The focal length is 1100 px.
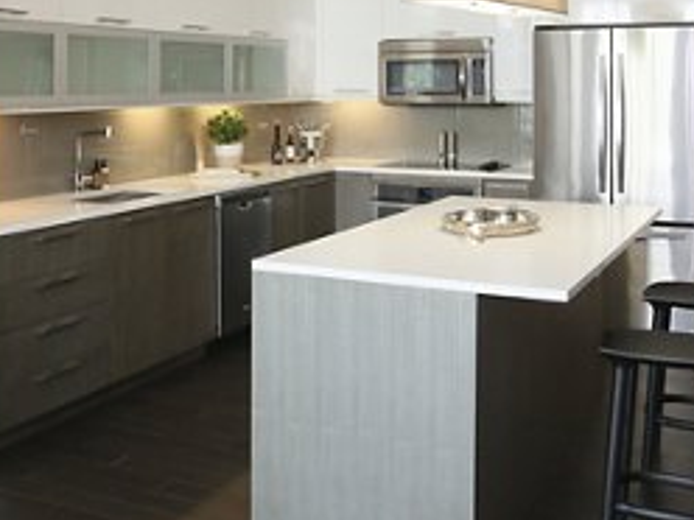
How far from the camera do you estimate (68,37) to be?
4751 mm

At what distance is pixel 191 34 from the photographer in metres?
5.75

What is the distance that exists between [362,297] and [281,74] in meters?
3.78

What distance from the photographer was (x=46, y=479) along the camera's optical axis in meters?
4.01

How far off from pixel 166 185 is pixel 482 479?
302 cm

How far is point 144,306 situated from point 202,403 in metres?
0.52

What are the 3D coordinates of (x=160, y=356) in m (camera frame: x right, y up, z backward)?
(-0.88, -0.45, -5.19)

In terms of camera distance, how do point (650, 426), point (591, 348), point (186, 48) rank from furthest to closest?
point (186, 48)
point (591, 348)
point (650, 426)

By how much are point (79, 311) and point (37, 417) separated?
0.46m

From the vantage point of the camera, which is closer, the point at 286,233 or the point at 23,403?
the point at 23,403

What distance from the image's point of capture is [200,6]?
227 inches

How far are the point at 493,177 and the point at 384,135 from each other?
3.81 ft

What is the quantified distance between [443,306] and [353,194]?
12.2ft

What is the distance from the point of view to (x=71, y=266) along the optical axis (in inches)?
178

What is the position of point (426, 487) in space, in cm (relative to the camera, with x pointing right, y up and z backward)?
(22, -65, -324)

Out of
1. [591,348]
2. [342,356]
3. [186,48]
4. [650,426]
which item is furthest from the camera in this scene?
[186,48]

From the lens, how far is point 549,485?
13.0ft

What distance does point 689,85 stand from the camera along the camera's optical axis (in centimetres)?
588

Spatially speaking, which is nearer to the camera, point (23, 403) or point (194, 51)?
point (23, 403)

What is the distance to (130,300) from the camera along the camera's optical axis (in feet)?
16.1

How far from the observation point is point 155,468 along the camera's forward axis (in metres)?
4.14

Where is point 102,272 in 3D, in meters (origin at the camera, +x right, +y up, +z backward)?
(-1.06, -0.05, -4.71)
